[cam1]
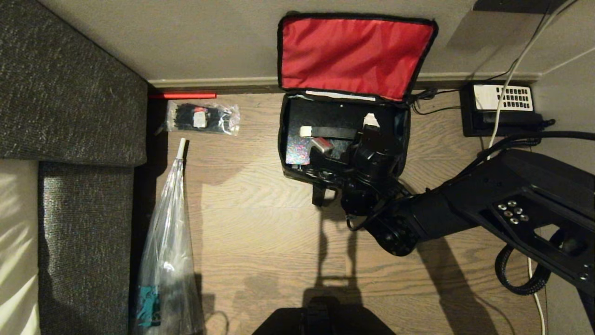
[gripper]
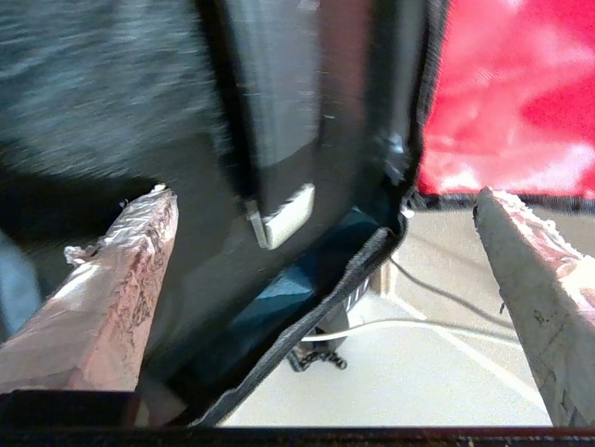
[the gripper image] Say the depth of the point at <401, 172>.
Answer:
Roughly 23.3 cm.
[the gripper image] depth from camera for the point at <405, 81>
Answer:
Roughly 19.0 cm.
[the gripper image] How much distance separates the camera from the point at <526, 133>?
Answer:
Roughly 22.9 cm.
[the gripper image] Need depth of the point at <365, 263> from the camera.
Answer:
Roughly 24.3 cm.
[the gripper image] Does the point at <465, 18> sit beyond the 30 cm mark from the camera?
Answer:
No.
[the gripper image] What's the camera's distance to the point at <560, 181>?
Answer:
Roughly 23.8 cm.
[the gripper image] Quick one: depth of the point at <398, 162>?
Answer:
Roughly 22.5 cm.
